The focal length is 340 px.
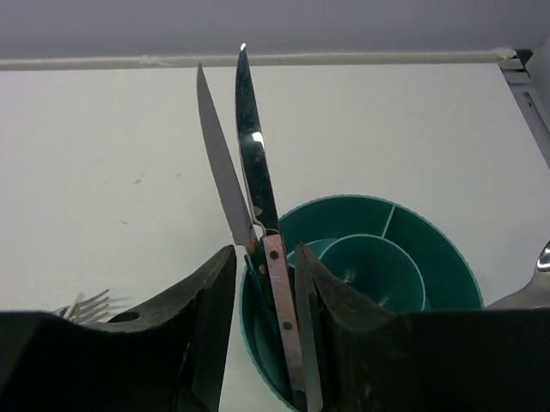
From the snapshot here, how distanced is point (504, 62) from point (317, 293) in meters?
0.542

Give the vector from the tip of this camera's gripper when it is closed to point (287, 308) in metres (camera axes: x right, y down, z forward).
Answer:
(0.010, 0.027, 0.008)

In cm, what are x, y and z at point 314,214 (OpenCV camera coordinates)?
(2.5, 0.4, 23.1)

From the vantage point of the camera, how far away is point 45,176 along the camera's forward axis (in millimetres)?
375

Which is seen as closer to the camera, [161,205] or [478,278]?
[478,278]

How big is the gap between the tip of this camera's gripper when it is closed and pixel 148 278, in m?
0.203

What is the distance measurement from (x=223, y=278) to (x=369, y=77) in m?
0.413

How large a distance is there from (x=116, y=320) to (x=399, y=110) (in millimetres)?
416

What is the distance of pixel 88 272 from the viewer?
31.6cm

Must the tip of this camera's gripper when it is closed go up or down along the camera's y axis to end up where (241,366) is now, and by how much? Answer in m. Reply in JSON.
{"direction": "down", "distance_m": 0.108}

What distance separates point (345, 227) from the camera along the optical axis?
243 millimetres

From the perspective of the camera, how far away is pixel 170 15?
44.9 centimetres

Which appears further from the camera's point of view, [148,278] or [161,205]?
[161,205]

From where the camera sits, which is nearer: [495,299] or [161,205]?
[495,299]

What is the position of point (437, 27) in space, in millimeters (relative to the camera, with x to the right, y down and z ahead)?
(218, -245, 455)

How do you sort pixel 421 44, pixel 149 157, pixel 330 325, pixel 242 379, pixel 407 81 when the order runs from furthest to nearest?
pixel 421 44, pixel 407 81, pixel 149 157, pixel 242 379, pixel 330 325

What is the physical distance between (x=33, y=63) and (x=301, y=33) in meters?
0.391

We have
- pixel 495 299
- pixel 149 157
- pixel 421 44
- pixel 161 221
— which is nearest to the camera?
pixel 495 299

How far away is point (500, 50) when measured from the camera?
47.7 cm

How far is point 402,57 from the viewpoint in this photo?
473 mm

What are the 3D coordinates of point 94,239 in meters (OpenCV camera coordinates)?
(-0.179, 0.031, 0.333)

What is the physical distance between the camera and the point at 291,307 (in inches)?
6.17

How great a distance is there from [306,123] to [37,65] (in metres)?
0.404

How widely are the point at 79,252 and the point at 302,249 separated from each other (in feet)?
0.909

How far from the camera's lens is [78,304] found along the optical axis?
0.977ft

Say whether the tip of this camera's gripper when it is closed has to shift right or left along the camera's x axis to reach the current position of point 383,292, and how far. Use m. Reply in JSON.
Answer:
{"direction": "right", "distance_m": 0.071}

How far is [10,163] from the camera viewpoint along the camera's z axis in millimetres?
386
